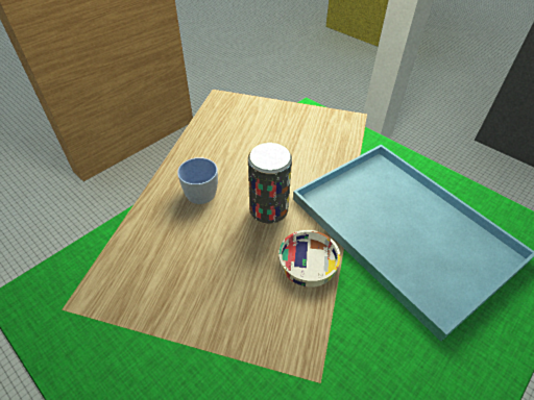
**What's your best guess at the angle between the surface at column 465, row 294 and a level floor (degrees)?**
about 0°

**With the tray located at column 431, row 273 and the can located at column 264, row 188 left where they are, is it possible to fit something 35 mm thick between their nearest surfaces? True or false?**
false

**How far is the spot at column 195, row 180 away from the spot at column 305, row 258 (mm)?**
about 249 mm

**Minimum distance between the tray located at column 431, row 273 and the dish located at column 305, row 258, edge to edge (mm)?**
about 17 mm

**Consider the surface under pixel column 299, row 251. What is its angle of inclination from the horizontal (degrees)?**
about 0°

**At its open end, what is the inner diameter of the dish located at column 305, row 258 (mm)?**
about 84 mm

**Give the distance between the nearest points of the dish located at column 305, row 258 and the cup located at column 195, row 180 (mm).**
about 153 mm

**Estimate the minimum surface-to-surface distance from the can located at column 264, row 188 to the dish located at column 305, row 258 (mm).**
about 42 mm

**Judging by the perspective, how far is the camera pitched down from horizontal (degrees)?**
about 47°

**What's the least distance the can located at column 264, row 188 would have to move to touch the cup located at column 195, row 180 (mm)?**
about 60 mm

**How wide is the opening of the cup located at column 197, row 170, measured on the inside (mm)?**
about 63 mm

